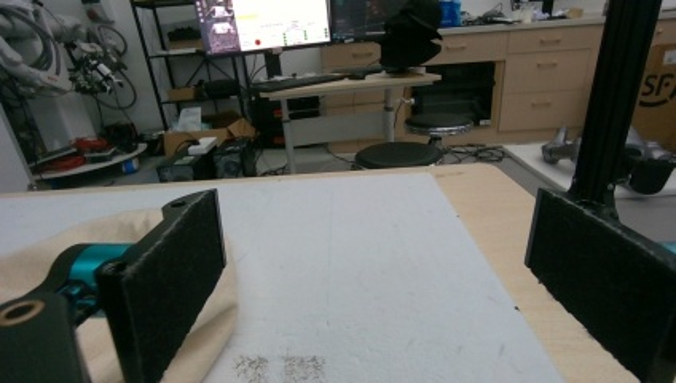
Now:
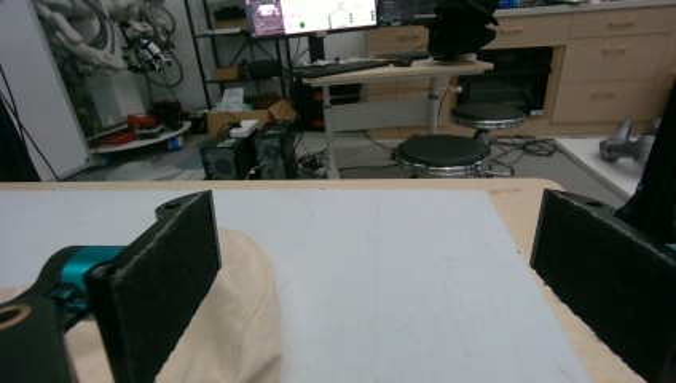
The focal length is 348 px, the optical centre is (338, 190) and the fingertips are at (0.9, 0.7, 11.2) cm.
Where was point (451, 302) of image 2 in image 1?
[397, 257]
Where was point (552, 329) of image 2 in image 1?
[485, 270]
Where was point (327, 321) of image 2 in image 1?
[283, 281]
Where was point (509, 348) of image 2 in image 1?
[447, 286]
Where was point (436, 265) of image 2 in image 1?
[384, 231]
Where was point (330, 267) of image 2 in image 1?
[286, 240]
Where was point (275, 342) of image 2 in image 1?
[230, 293]
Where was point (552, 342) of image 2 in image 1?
[484, 278]
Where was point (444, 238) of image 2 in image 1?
[392, 210]
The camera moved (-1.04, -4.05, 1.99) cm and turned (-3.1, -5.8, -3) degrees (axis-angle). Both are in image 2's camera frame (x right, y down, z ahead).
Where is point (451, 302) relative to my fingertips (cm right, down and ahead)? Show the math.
Match in image 1: (397, 257)
Lens distortion: small
Corrected for the turn = (397, 257) rotated by (3.1, 5.8, 3) degrees = (430, 243)
Disparity in y = 243 - 302 = -59 px
Pixels from centre = 243 - 190 = 53 px
Depth = (focal length * move down - pixels from centre * move ahead) / disparity = (348 * (-4.05) - 53 * 1.99) / (-59) = (-1409.4 - 105.47) / (-59) = -1514.87 / (-59) = 25.7 cm
Right of the camera = (x - centre x) * depth / focal length = (451 - 338) * 25.7 / 348 = 8.3 cm
Down from the camera = (y - centre y) * depth / focal length = (302 - 190) * 25.7 / 348 = 8.3 cm
From the fingertips = (right, down, depth) - fingertips = (8.3, 8.3, 25.7) - (0.9, 0.7, 11.2) = (7.4, 7.6, 14.5) cm
Between the fingers? no
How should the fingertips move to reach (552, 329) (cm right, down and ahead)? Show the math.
Match in image 1: (485, 270)
Lens distortion: small
Corrected for the turn = (485, 270) rotated by (3.1, 5.8, 3) degrees = (522, 263)
Disparity in y = 263 - 329 = -66 px
Pixels from centre = 263 - 190 = 73 px
Depth = (focal length * move down - pixels from centre * move ahead) / disparity = (348 * (-4.05) - 73 * 1.99) / (-66) = (-1409.4 - 145.27) / (-66) = -1554.67 / (-66) = 23.6 cm
Right of the camera: about 14.7 cm
Down from the camera: about 9.5 cm
From the fingertips = (right, down, depth) - fingertips = (14.7, 9.5, 23.6) - (0.9, 0.7, 11.2) = (13.8, 8.8, 12.4) cm
Between the fingers? no
